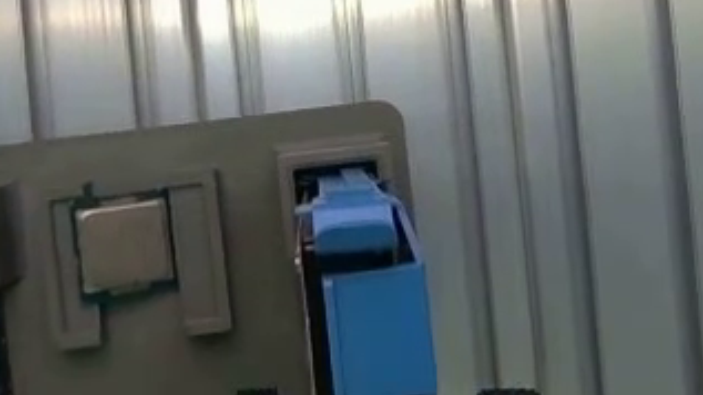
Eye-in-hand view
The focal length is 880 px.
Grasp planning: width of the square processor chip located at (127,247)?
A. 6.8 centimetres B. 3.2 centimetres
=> B
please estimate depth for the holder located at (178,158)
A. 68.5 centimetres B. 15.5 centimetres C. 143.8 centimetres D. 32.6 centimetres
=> D
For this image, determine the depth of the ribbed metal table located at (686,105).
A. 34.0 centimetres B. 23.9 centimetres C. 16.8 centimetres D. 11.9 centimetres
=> A
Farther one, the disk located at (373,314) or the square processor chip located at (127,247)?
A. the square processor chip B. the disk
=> A
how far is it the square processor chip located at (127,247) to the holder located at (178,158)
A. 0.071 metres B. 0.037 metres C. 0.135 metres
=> B
